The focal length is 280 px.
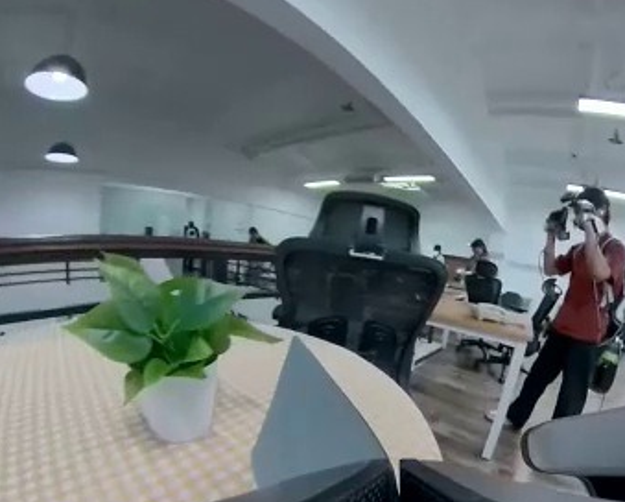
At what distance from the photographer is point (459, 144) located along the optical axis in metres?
2.836

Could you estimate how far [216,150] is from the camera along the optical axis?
5816 millimetres

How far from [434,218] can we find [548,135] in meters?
2.776

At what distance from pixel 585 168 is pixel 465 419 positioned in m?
5.027

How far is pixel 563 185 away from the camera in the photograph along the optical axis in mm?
3916

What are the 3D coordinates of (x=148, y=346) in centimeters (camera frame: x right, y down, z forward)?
(-16.6, 8.4, 26.0)

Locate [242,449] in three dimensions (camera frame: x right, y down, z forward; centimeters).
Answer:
(-9.5, 22.1, 27.9)

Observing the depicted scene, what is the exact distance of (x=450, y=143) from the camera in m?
2.634

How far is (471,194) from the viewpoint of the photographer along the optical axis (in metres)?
3.481

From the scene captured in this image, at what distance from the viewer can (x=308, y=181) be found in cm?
683.6

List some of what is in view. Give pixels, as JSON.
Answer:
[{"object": "cover", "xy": [303, 410]}]

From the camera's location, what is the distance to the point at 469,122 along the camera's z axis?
3.004 meters

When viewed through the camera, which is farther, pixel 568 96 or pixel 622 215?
pixel 622 215

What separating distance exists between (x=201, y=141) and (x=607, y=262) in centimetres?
619.5

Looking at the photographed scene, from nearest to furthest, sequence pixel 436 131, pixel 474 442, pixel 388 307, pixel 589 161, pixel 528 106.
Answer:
pixel 388 307
pixel 474 442
pixel 436 131
pixel 528 106
pixel 589 161

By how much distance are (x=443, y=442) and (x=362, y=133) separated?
4.711m

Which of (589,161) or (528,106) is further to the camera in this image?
(589,161)

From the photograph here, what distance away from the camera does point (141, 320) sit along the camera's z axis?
0.262 metres
